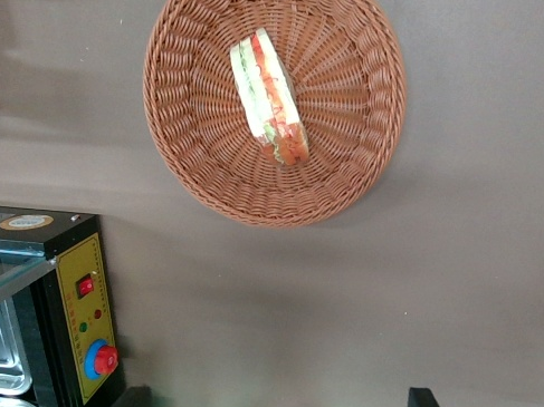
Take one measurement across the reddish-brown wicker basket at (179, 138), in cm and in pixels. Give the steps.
Physical span ~ 29.2 cm
Edges: (144, 104), (404, 104)
Span in pixels = 404 - 144 = 260 px
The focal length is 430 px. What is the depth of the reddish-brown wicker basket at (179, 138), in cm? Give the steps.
Distance from the camera = focal length * physical span / span in pixels = 430 * 29.2 / 260 = 48.3 cm
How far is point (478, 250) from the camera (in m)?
0.576
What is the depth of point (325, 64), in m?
0.495
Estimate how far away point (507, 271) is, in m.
0.583
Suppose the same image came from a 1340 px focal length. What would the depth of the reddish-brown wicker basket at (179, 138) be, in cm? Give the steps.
Distance from the camera = focal length * physical span / span in pixels = 1340 * 29.2 / 260 = 150.5 cm
